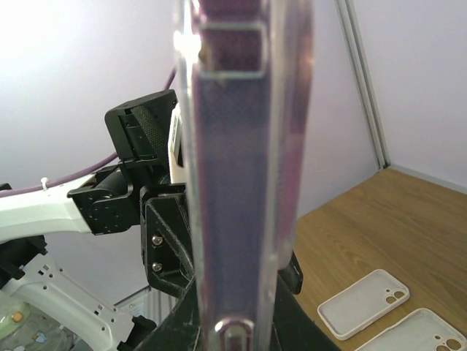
What does the white case near (367, 300) measure across?
[A] 8 in [B] 5 in [C] 2 in [D] 3 in
D
Can you tell how far the white case near (367, 300) is from the camera?
[A] 20 in [B] 36 in [C] 65 in
A
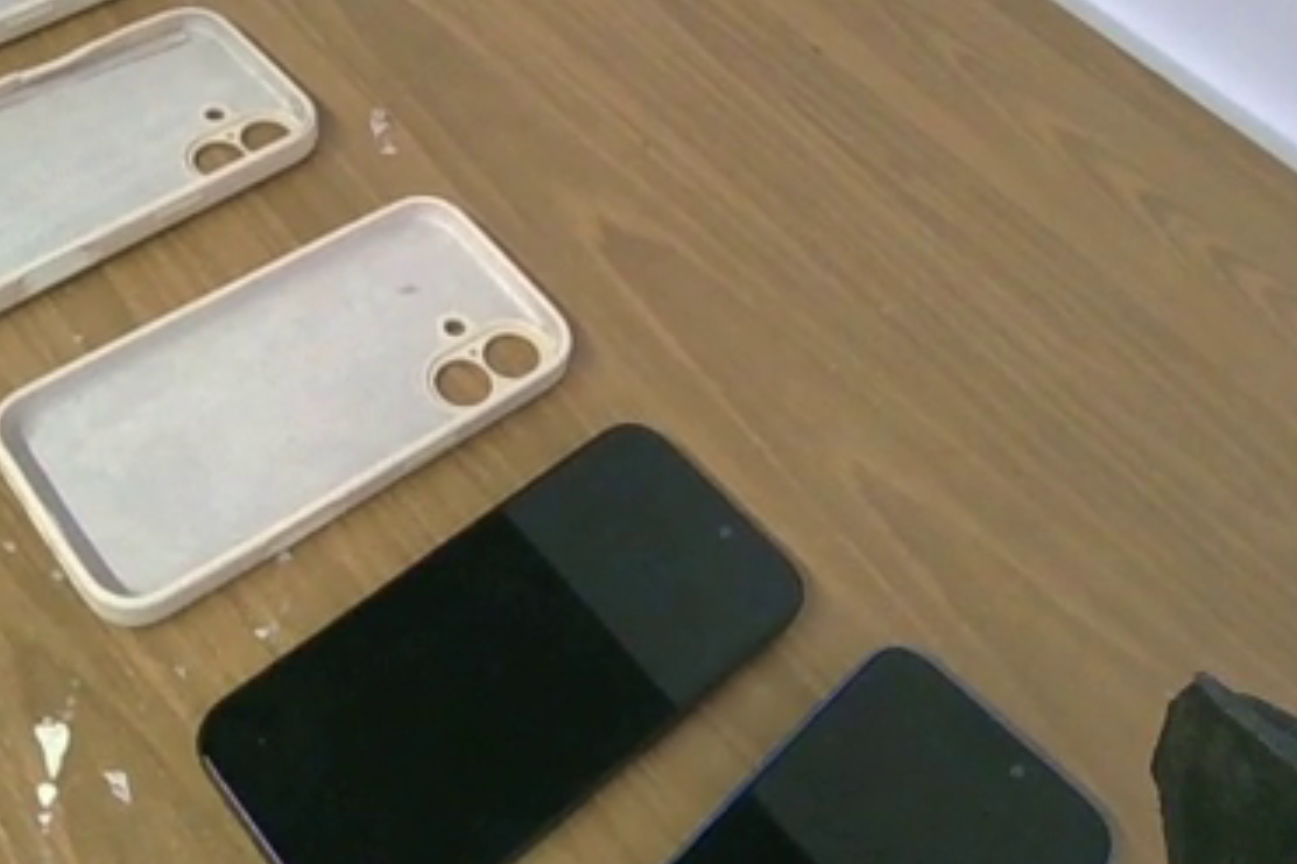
What does the blue-edged black phone near (445, 718) measure across?
[A] 4 in [B] 3 in [C] 2 in [D] 1 in
B
Can you tell how far the white case near (218, 432) is from the camera?
[A] 8 in [B] 14 in [C] 5 in [D] 3 in
B
